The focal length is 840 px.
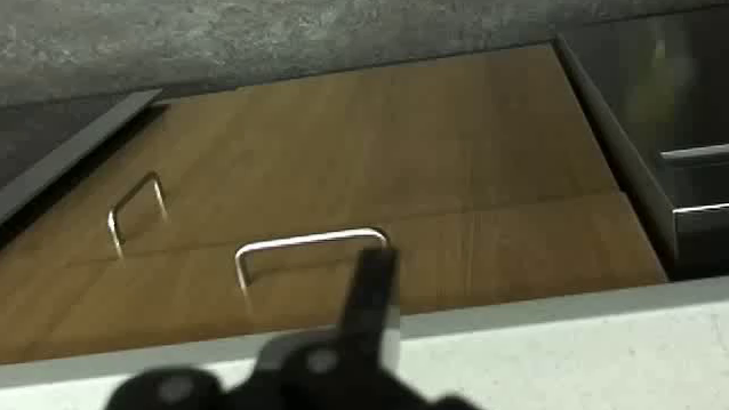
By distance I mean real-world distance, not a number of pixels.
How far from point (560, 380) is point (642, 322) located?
0.058 m

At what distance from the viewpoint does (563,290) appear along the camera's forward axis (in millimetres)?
491

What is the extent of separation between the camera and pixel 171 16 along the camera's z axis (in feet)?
3.999

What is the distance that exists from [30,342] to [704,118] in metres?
0.489

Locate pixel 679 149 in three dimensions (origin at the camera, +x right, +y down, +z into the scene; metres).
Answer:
(0.213, -0.038, 0.547)

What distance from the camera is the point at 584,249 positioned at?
531mm

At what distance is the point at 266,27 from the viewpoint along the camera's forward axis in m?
1.203

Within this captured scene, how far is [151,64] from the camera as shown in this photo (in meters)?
1.256

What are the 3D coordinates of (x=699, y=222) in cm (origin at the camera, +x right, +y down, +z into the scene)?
(19.1, 1.0, 46.2)

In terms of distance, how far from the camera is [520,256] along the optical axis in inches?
21.41

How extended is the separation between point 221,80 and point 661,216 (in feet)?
2.846

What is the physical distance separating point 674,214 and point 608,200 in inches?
5.25

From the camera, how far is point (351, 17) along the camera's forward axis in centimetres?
117.6

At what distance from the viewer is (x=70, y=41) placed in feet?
4.156

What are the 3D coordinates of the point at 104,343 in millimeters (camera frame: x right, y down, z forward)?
(-161, 86, 551)

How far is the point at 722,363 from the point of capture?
0.446m

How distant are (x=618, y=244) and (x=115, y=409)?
0.461 metres
